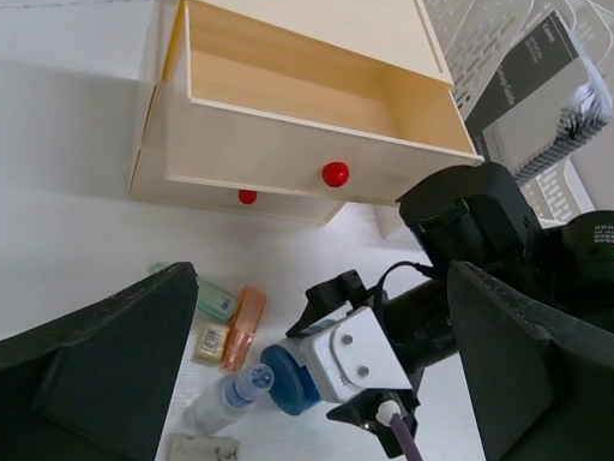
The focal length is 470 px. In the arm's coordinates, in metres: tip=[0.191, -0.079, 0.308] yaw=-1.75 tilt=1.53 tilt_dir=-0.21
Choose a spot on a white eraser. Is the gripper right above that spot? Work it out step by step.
White eraser: at (191, 450)
Going straight down, the gripper lands at: (154, 443)
Gap right in the image: about 0.029 m
Gap up in the image: about -0.004 m
Image right, in the arm's axes = (cos(yaw), sin(yaw)) = (cos(-1.75), sin(-1.75)) = (-0.178, -0.984)
Image up, in the arm's axes = (-sin(yaw), cos(yaw)) = (0.984, -0.178)
Move = gap right * image right + gap up * image up = 0.029 * (-0.178, -0.984) + (-0.004) * (0.984, -0.178) = (-0.009, -0.028) m
New position = tip + move = (0.191, -0.079) + (-0.009, -0.028) = (0.182, -0.107) m
Distance to move = sqrt((-0.009)^2 + (-0.028)^2) = 0.029 m
Lined up (within 0.02 m)? 0.029 >= 0.02, so no
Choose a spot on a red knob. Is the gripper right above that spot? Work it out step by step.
Red knob: at (335, 172)
Going straight down, the gripper lands at: (154, 443)
Gap right in the image: about 0.058 m
Gap up in the image: about 0.145 m
Image right, in the arm's axes = (cos(yaw), sin(yaw)) = (cos(-1.75), sin(-1.75)) = (-0.178, -0.984)
Image up, in the arm's axes = (-sin(yaw), cos(yaw)) = (0.984, -0.178)
Move = gap right * image right + gap up * image up = 0.058 * (-0.178, -0.984) + 0.145 * (0.984, -0.178) = (0.132, -0.083) m
New position = tip + move = (0.191, -0.079) + (0.132, -0.083) = (0.323, -0.162) m
Distance to move = sqrt(0.132^2 + (-0.083)^2) = 0.156 m
Lined up (within 0.02 m)? 0.156 >= 0.02, so no
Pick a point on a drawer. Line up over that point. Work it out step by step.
Drawer: at (276, 118)
Going straight down, the gripper lands at: (154, 443)
Gap right in the image: about 0.002 m
Gap up in the image: about 0.140 m
Image right, in the arm's axes = (cos(yaw), sin(yaw)) = (cos(-1.75), sin(-1.75)) = (-0.178, -0.984)
Image up, in the arm's axes = (-sin(yaw), cos(yaw)) = (0.984, -0.178)
Move = gap right * image right + gap up * image up = 0.002 * (-0.178, -0.984) + 0.140 * (0.984, -0.178) = (0.137, -0.027) m
New position = tip + move = (0.191, -0.079) + (0.137, -0.027) = (0.328, -0.106) m
Distance to move = sqrt(0.137^2 + (-0.027)^2) = 0.140 m
Lined up to begin with (within 0.02 m)? 0.140 >= 0.02, so no
